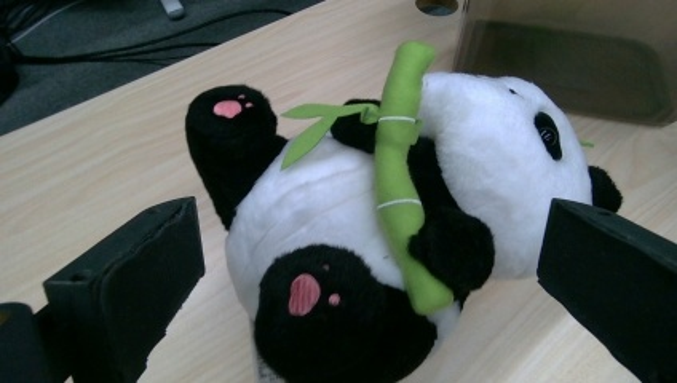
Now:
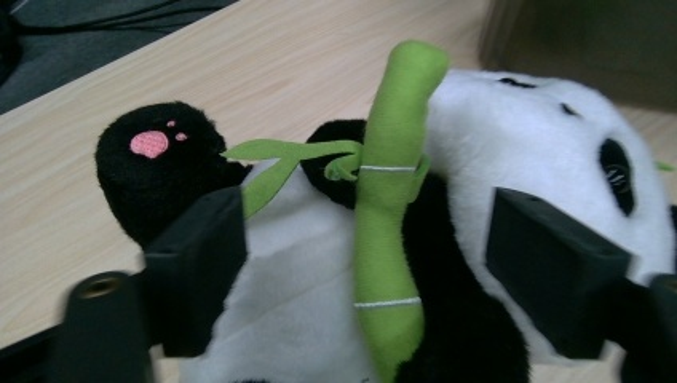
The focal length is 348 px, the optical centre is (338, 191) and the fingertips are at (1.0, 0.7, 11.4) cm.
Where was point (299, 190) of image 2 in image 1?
[332, 144]
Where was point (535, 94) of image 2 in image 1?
[492, 81]
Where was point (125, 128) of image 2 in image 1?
[209, 98]
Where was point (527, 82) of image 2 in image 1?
[487, 77]
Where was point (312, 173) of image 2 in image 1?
[341, 131]
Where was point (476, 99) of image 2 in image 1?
[453, 83]
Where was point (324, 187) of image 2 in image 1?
[350, 141]
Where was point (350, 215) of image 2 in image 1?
[370, 156]
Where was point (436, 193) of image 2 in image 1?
[427, 149]
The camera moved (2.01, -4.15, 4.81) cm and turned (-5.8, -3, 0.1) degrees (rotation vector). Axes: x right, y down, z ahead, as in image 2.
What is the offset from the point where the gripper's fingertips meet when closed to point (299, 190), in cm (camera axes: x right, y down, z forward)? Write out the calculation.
Same point in image 1: (332, 144)
Lens distortion: small
Corrected for the turn = (332, 144) rotated by (5.8, 3, -0.1) degrees = (350, 107)
Shift in y = 107 - 190 = -83 px
Pixels from centre = 107 - 191 = -84 px
Depth = (focal length × move down - pixels from centre × move ahead) / shift = (348 × (-4.15) - (-84) × 4.81) / (-83) = (-1444.2 - (-404.04)) / (-83) = -1040.16 / (-83) = 12.5 cm
Right of the camera = (x - centre x) × depth / focal length = (299 - 338) × 12.5 / 348 = -1.4 cm
Down from the camera = (y - centre y) × depth / focal length = (190 - 191) × 12.5 / 348 = 0.0 cm
From the fingertips = (right, down, depth) - fingertips = (-1.4, 0.0, 12.5) - (1.0, 0.7, 11.4) = (-2.4, -0.7, 1.1) cm
Would the fingertips close on that exact spot? maybe
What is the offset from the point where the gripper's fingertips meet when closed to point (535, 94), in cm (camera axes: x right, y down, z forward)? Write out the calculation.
Same point in image 1: (492, 81)
Lens distortion: small
Corrected for the turn = (492, 81) rotated by (5.8, 3, -0.1) degrees = (521, 37)
Shift in y = 37 - 94 = -57 px
Pixels from centre = 37 - 191 = -154 px
Depth = (focal length × move down - pixels from centre × move ahead) / shift = (348 × (-4.15) - (-154) × 4.81) / (-57) = (-1444.2 - (-740.74)) / (-57) = -703.46 / (-57) = 12.3 cm
Right of the camera = (x - centre x) × depth / focal length = (535 - 338) × 12.3 / 348 = 7.0 cm
Down from the camera = (y - centre y) × depth / focal length = (94 - 191) × 12.3 / 348 = -3.4 cm
From the fingertips = (right, down, depth) - fingertips = (7.0, -3.4, 12.3) - (1.0, 0.7, 11.4) = (6.0, -4.1, 0.9) cm
Would the fingertips close on that exact spot? no
